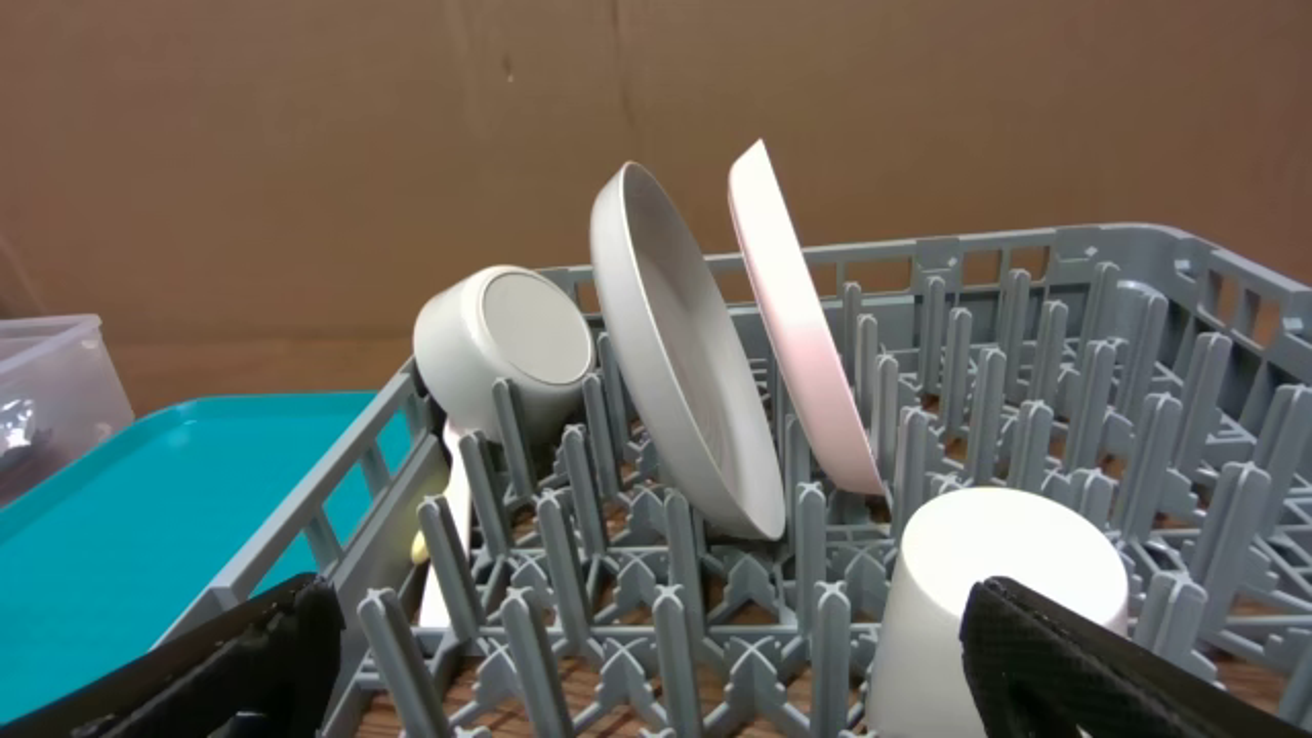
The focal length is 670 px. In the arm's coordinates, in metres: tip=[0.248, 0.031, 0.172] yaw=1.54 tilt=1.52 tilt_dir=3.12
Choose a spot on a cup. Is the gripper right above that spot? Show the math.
Cup: pixel (995, 538)
Spot straight below the gripper: below the picture
Error right in the picture ≈ 0.093 m
Error up in the picture ≈ 0.079 m
Picture right, in the arm's axes = (cos(yaw), sin(yaw)) = (cos(1.54), sin(1.54)) = (0.031, 1.000)
Picture up, in the arm's axes = (-sin(yaw), cos(yaw)) = (-1.000, 0.031)
Move = error right × picture right + error up × picture up = 0.093 × (0.031, 1.000) + 0.079 × (-1.000, 0.031) = (-0.076, 0.095) m
Goal = tip + move = (0.248, 0.031) + (-0.076, 0.095) = (0.172, 0.126) m
Length of the move = √((-0.076)² + 0.095²) = 0.122 m
Lined up (within 0.02 m)? 0.122 ≥ 0.02, so no
